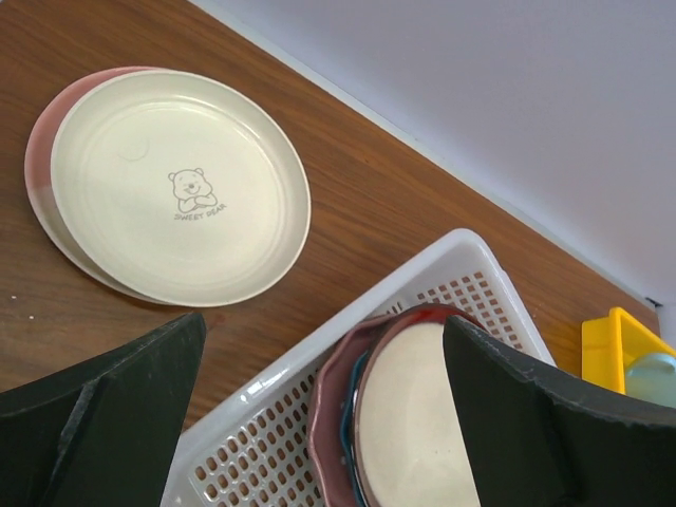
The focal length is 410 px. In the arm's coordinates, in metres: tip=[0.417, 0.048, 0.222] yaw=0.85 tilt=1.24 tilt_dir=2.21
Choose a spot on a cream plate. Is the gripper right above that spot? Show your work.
Cream plate: pixel (182, 190)
Spot straight below the gripper: (185, 365)
Offset right in the image ≈ -0.023 m
Offset up in the image ≈ 0.138 m
Image right, in the arm's axes = (cos(yaw), sin(yaw)) = (cos(0.85), sin(0.85)) = (0.660, 0.751)
Image up, in the arm's axes = (-sin(yaw), cos(yaw)) = (-0.751, 0.660)
Move = offset right × image right + offset up × image up = -0.023 × (0.660, 0.751) + 0.138 × (-0.751, 0.660) = (-0.119, 0.074) m
Target = tip + move = (0.417, 0.048) + (-0.119, 0.074) = (0.298, 0.122) m
Distance to move = √((-0.119)² + 0.074²) = 0.140 m
Lined up (within 0.02 m)? 0.140 ≥ 0.02, so no
